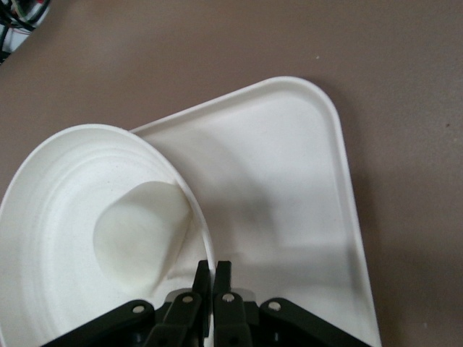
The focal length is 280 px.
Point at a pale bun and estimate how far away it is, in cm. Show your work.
Location: (138, 231)
Endpoints: (112, 281), (169, 183)
Size in pixels = sqrt((169 - 112)^2 + (281 - 183)^2) = 113 px
Actual size ≈ 7.0 cm
Distance = focal length * actual size / size in pixels = 280 * 7.0 / 113 = 17.3 cm
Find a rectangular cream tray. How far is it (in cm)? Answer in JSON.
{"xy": [289, 187], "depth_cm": 16.5}
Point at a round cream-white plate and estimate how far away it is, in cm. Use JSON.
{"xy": [51, 216], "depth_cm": 22.7}
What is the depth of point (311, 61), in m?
0.162
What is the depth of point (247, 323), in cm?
9.5
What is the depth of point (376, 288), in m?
0.147
